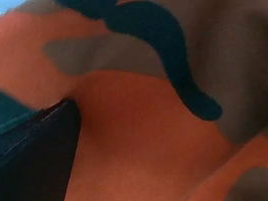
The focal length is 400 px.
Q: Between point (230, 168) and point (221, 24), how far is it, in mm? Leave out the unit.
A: 56
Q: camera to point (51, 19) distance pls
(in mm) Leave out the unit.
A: 133
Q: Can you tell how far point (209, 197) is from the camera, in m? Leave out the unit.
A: 0.155
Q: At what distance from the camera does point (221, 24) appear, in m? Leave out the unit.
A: 0.126
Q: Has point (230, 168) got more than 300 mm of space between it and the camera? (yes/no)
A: No.
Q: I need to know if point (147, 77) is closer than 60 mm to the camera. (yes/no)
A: No.
